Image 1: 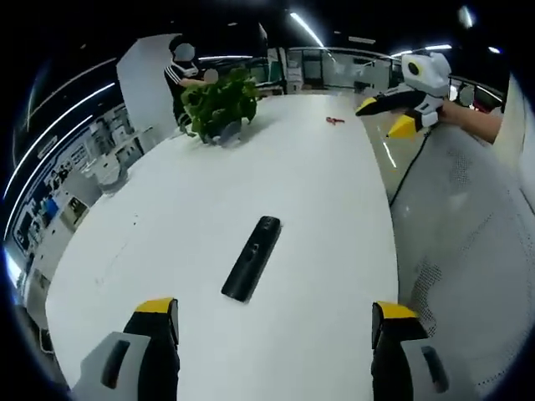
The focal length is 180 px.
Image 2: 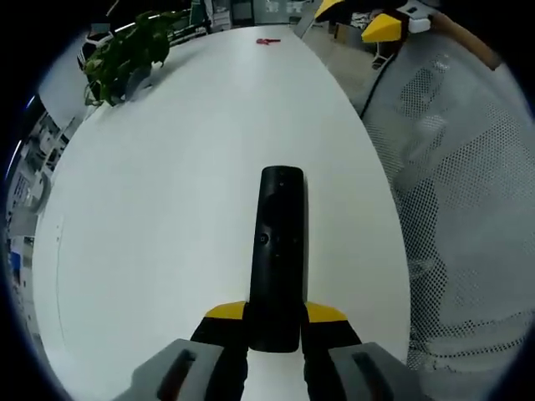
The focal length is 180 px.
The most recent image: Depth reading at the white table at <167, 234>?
approximately 15.1 centimetres
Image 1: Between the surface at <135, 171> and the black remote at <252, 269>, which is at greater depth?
the surface at <135, 171>
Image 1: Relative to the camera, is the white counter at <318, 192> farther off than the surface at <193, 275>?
yes
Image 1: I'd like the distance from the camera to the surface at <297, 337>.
approximately 18.3 centimetres
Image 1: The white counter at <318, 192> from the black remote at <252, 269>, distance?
approximately 20.9 centimetres
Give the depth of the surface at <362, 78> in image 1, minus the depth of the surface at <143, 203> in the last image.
356.5 centimetres
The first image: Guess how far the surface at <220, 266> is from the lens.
approximately 26.9 centimetres
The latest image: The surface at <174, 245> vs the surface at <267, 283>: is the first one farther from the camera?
yes
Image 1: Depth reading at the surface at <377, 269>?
approximately 22.7 centimetres
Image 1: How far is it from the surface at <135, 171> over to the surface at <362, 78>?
approximately 606.7 centimetres
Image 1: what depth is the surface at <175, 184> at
approximately 47.3 centimetres
